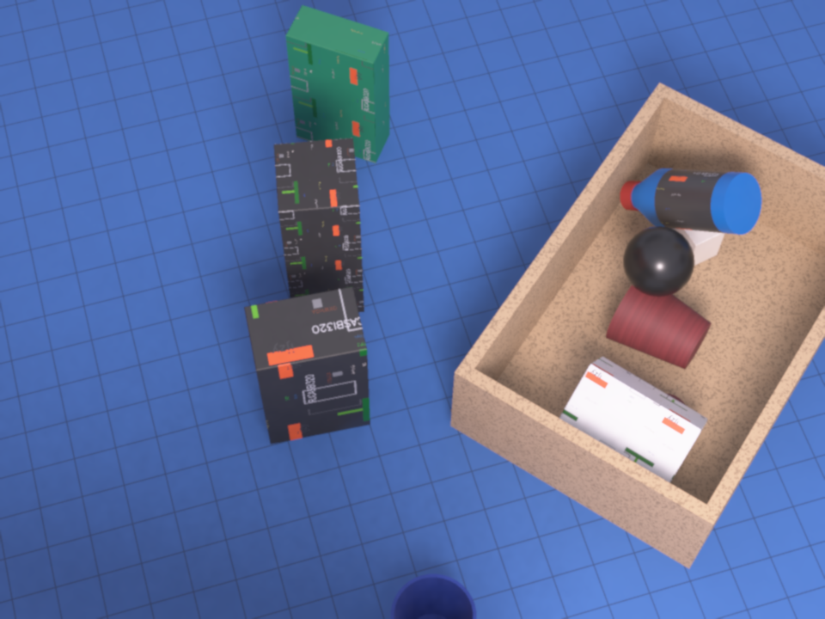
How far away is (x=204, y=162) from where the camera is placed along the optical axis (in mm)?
1585

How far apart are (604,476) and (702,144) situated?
379mm

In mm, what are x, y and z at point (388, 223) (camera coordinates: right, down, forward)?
(-24, -88, 1552)

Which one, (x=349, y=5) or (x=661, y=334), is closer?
(x=661, y=334)

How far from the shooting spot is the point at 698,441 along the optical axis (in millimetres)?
1438

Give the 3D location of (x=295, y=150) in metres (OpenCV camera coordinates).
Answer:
(-0.105, -0.143, 1.350)

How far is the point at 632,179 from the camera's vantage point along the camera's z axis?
155.4 cm

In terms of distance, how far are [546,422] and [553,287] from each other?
7.81 inches

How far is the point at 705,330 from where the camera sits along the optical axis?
143.3cm

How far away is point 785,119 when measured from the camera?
63.63 inches

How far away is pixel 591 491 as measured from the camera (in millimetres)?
1372

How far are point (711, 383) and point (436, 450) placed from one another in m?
0.278

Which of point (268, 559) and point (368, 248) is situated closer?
point (268, 559)

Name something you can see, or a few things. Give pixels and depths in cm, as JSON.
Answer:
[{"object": "box", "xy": [339, 81], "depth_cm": 147.9}, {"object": "ball", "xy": [658, 261], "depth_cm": 138.1}]

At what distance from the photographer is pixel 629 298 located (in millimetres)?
1429

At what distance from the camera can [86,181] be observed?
5.160 ft

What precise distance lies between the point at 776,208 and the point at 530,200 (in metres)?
0.249
